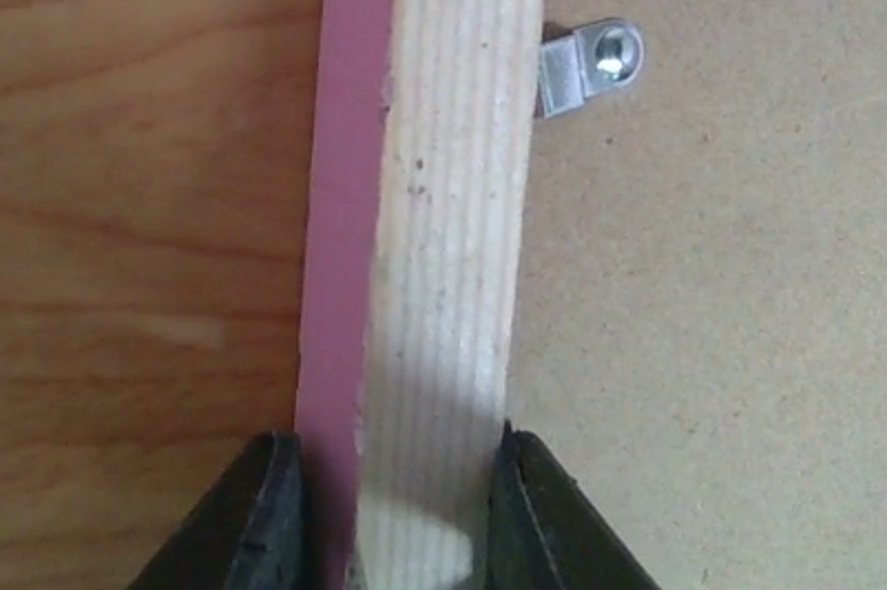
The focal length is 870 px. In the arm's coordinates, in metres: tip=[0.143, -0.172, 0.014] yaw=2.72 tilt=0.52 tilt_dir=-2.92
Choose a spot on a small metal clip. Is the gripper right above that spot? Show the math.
Small metal clip: at (596, 58)
Where the gripper would land: (392, 487)
Gap right in the image ≈ 0.030 m
Gap up in the image ≈ 0.046 m
Image right, in the arm's axes = (cos(yaw), sin(yaw)) = (cos(2.72), sin(2.72)) = (-0.912, 0.409)
Image up, in the arm's axes = (-sin(yaw), cos(yaw)) = (-0.409, -0.912)
Move = gap right · image right + gap up · image up = 0.030 · (-0.912, 0.409) + 0.046 · (-0.409, -0.912) = (-0.046, -0.030) m
Target = tip + move = (0.143, -0.172) + (-0.046, -0.030) = (0.097, -0.202) m
Distance to move = √((-0.046)² + (-0.030)²) = 0.055 m
Lined up (within 0.02 m)? 0.055 ≥ 0.02, so no
